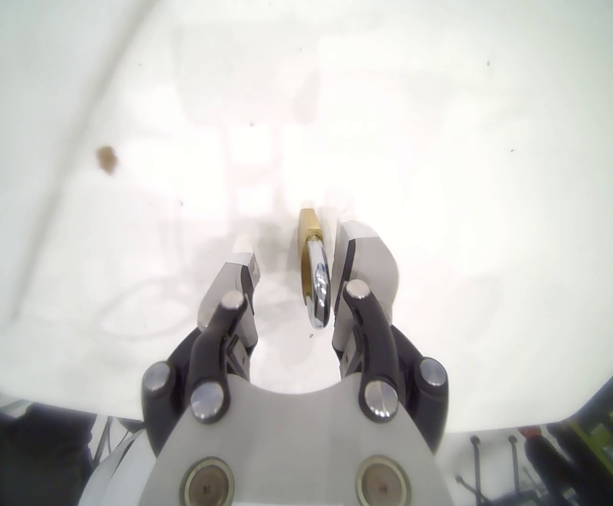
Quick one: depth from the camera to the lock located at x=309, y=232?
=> Estimated at 10.9cm.
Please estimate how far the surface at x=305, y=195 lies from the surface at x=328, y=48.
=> They're about 7.4cm apart.
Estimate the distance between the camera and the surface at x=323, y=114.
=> Roughly 12.1cm.
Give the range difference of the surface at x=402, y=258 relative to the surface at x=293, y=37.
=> About 5.3cm.
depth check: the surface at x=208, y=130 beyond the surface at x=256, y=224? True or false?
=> False.
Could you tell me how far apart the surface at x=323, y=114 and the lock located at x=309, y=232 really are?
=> Estimated: 6.5cm.
